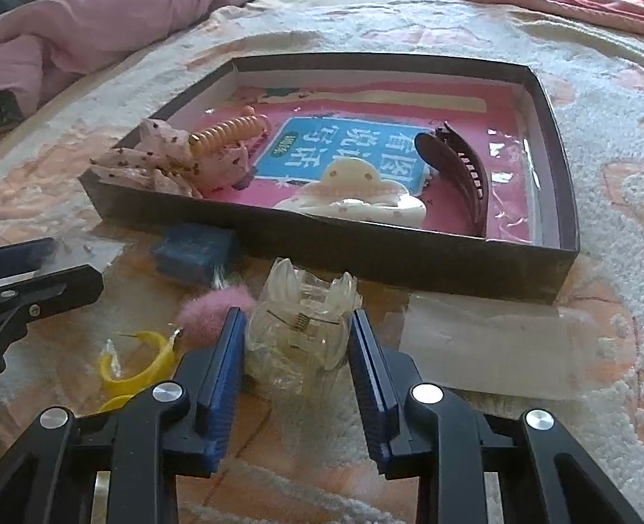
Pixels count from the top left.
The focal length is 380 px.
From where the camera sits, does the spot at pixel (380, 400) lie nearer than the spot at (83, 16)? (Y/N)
Y
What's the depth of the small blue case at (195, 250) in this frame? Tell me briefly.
180 mm or so.
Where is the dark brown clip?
It is in the shallow dark-rimmed box, to the right of the white clip.
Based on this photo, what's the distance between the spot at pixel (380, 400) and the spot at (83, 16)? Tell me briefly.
My estimate is 851 mm.
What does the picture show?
Black gripper jaws with blue tips close around a clear claw clip on a patterned cloth, in front of a box holding other hair accessories.
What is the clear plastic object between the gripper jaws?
A claw hair clip
